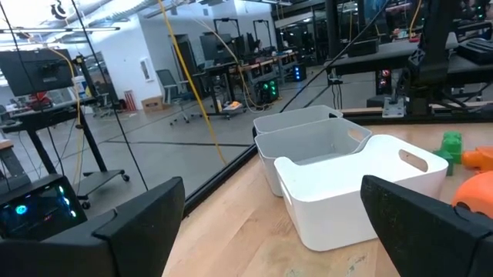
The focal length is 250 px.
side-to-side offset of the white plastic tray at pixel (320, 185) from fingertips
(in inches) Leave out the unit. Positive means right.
+4.1
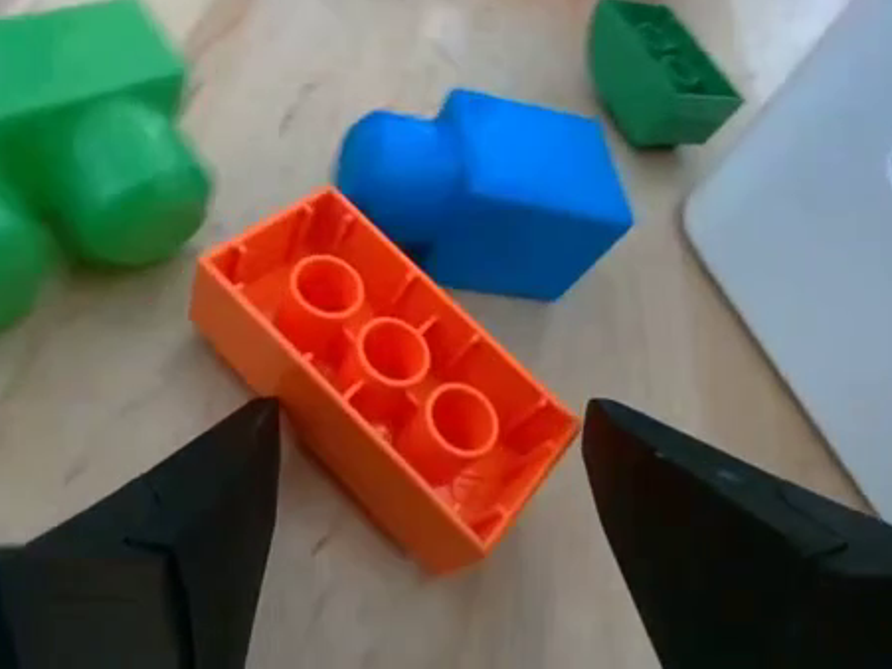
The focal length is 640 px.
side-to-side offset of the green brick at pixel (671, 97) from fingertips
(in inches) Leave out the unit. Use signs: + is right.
+3.0
